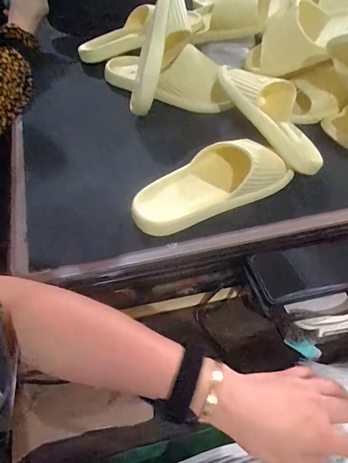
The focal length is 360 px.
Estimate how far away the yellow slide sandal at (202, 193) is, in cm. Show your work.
Edge pixels: (131, 215), (279, 156)
Actual size: about 20.9 cm
Size in the image = sqrt((279 - 131)^2 + (215 - 156)^2) = 159 px
Distance = focal length * actual size / size in the image = 360 * 20.9 / 159 = 47.3 cm
